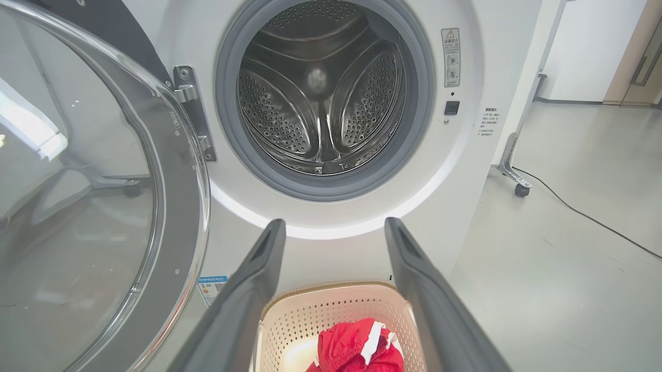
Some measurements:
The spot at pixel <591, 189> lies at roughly 1.085 m from the camera.
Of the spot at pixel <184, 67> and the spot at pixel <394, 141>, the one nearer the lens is the spot at pixel <184, 67>.
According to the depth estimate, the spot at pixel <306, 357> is 0.475 m from the camera.
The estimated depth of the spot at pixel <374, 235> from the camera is 0.487 m.
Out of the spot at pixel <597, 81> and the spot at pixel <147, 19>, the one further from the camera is the spot at pixel <597, 81>.
